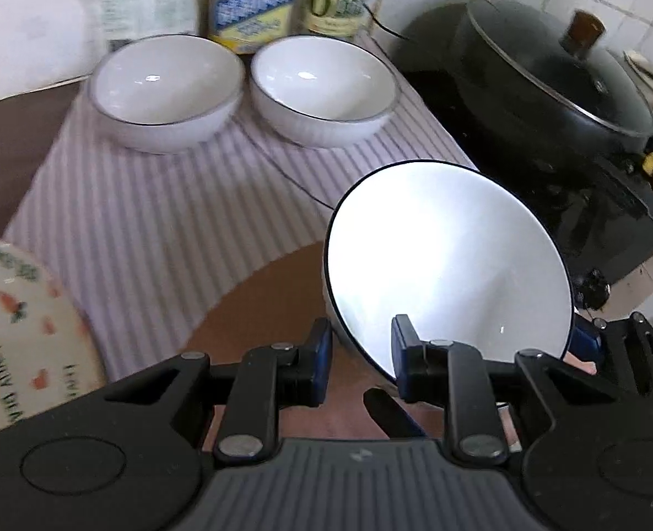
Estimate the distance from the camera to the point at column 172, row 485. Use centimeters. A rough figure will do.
5
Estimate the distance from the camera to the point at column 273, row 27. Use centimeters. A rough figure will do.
33
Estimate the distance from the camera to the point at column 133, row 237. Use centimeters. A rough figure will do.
27
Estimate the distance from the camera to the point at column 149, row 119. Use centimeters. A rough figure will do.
31
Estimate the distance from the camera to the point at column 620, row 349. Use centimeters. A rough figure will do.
18
